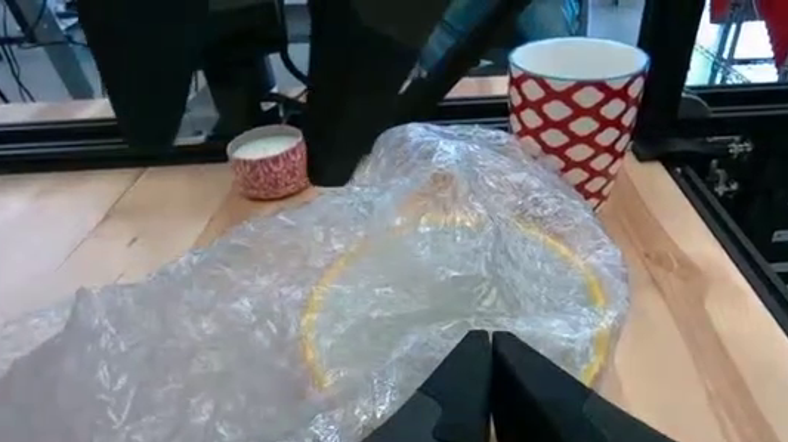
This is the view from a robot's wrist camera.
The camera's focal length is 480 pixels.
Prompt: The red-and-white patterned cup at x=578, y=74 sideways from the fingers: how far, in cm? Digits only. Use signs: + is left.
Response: -6.9

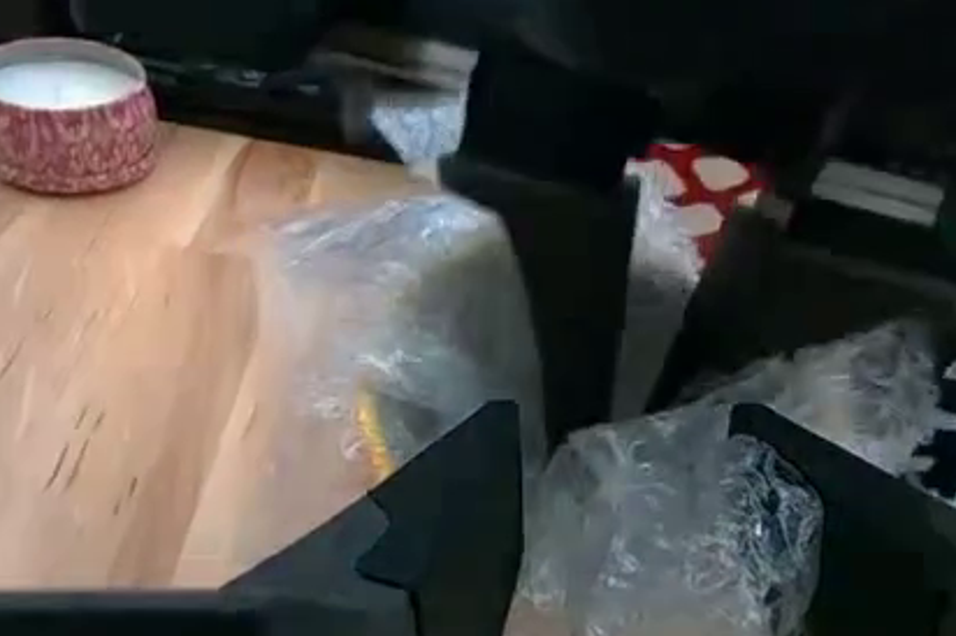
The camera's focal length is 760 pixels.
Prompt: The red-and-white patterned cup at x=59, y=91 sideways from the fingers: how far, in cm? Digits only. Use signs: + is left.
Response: 19.5

